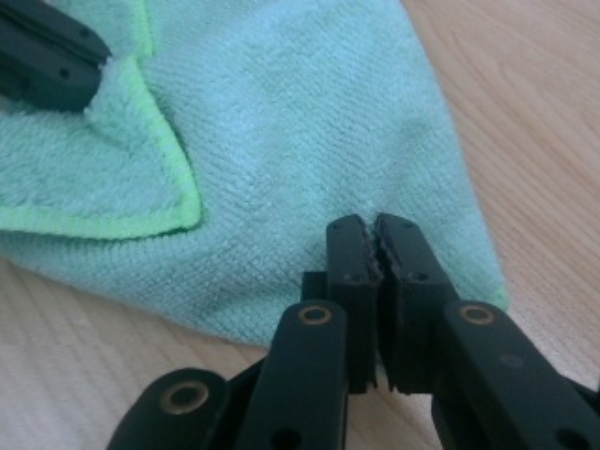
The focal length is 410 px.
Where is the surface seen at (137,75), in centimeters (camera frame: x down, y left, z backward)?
(-3.9, 4.2, -10.9)

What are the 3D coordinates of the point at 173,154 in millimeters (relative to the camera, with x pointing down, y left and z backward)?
(-17, 31, -104)

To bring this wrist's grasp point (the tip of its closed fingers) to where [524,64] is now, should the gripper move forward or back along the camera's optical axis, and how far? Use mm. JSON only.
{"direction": "forward", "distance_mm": 30}

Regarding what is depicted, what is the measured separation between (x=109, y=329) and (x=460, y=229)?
4.01 inches

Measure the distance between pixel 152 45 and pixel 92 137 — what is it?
5.6cm

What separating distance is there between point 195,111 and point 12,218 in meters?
0.047

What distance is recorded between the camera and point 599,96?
133mm

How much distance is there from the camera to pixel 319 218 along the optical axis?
0.103 m

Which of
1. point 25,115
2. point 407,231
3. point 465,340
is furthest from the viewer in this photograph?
point 25,115

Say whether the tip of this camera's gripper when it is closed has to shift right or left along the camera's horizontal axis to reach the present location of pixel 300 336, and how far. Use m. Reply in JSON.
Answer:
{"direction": "left", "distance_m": 0.018}

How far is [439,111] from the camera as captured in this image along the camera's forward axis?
12.1cm

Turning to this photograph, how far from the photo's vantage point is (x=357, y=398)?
106 millimetres

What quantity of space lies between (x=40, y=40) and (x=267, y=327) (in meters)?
0.090

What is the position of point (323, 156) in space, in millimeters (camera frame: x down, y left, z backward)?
(-18, -7, -110)

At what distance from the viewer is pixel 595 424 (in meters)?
0.044

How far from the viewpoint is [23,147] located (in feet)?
0.342

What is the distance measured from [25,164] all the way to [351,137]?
0.080m

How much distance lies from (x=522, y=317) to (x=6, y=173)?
0.135m

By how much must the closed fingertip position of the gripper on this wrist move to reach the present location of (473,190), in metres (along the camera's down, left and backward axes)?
(-0.016, -0.032, -0.002)

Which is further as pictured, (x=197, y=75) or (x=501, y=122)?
(x=501, y=122)

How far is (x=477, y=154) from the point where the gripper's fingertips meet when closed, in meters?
0.053

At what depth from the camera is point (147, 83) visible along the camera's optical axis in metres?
0.109

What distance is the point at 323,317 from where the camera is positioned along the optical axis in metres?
0.069

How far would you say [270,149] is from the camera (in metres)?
0.106

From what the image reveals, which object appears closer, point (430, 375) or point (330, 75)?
point (430, 375)

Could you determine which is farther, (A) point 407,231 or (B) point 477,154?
(B) point 477,154

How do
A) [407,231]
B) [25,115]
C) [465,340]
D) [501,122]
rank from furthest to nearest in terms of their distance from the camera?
[501,122]
[25,115]
[407,231]
[465,340]
